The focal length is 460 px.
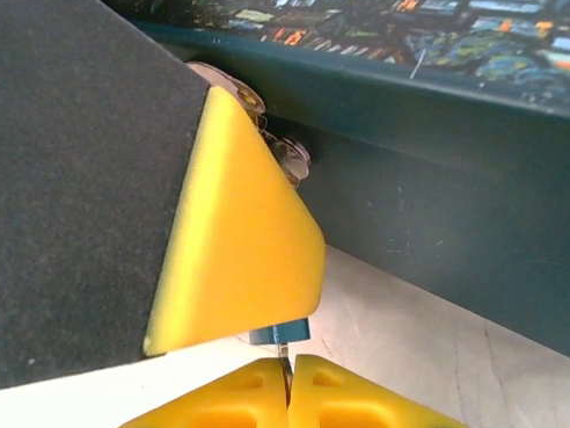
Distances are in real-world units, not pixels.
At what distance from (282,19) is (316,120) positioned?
18 millimetres

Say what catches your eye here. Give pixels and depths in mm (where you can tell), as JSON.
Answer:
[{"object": "padlock", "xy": [282, 332]}, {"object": "key", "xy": [285, 362], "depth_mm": 87}]

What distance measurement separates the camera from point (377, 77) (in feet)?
0.21

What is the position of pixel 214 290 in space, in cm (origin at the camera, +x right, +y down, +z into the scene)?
(-0.9, 0.9, 5.6)

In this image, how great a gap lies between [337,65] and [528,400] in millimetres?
101

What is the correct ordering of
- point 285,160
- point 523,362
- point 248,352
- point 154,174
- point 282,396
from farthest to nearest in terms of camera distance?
point 248,352 → point 523,362 → point 285,160 → point 282,396 → point 154,174

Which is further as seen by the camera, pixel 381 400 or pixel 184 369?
pixel 184 369

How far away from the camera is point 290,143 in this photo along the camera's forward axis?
0.315 feet

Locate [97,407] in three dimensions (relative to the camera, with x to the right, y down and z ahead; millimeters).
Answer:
(-63, 65, 152)

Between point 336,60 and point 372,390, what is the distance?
53 mm

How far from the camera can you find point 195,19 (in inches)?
3.46

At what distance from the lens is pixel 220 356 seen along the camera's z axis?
147mm

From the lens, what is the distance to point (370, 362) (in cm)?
13.3

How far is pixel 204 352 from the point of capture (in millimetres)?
150

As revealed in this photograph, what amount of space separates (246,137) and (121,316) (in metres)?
0.03

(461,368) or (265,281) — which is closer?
(265,281)

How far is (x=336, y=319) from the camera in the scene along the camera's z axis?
142mm

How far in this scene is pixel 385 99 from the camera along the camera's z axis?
6.5cm
